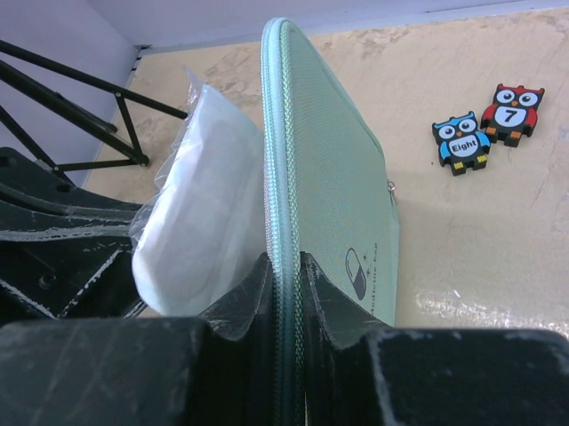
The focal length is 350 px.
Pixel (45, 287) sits 6.1 inches from the camera.
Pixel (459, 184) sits 15.9 inches from the camera.
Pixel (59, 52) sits 26.4 inches from the camera.
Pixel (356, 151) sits 8.8 inches from the camera.
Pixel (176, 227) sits 4.6 inches from the camera.
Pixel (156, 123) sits 26.0 inches from the camera.
